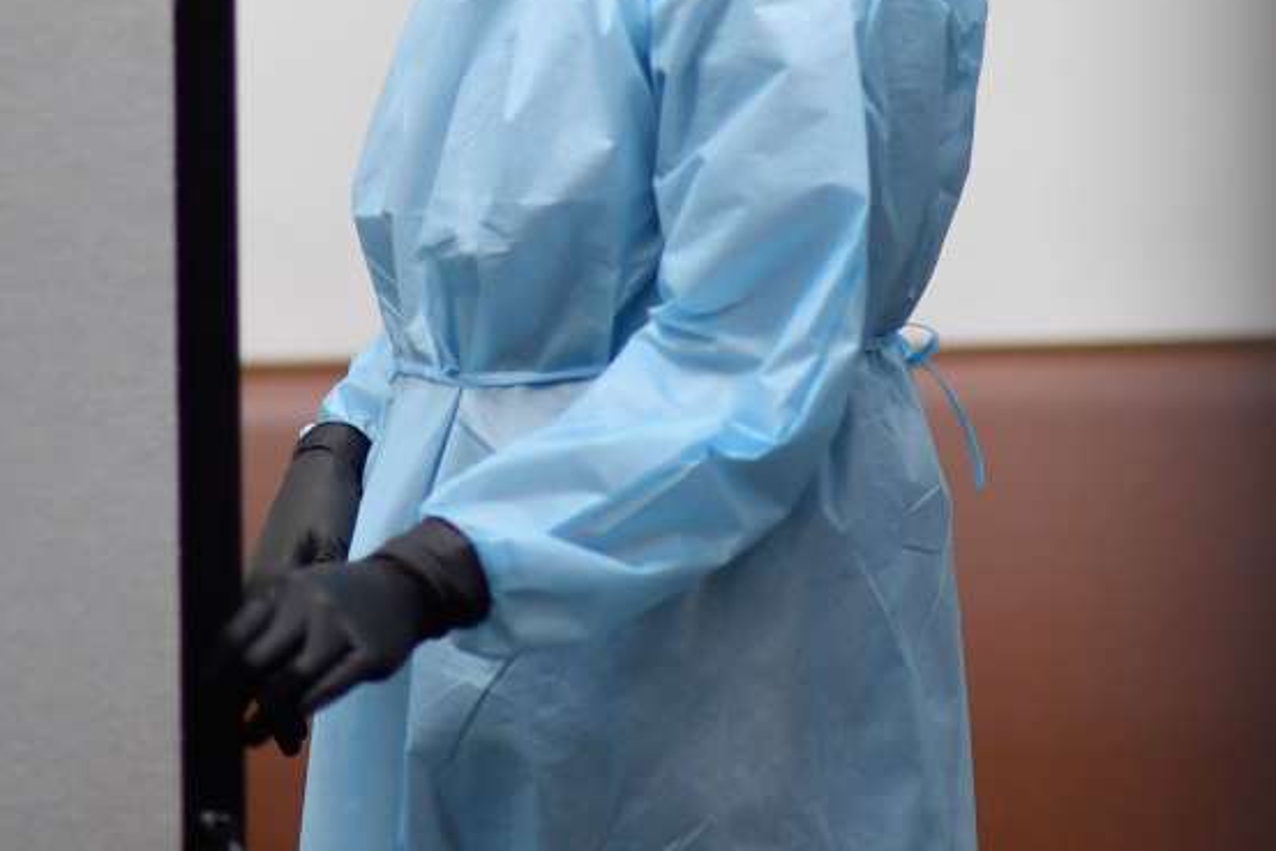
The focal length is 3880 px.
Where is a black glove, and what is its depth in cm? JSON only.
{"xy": [347, 626], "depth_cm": 212.7}
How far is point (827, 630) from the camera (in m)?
2.372
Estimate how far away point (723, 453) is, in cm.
218.7
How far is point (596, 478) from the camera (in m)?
2.180
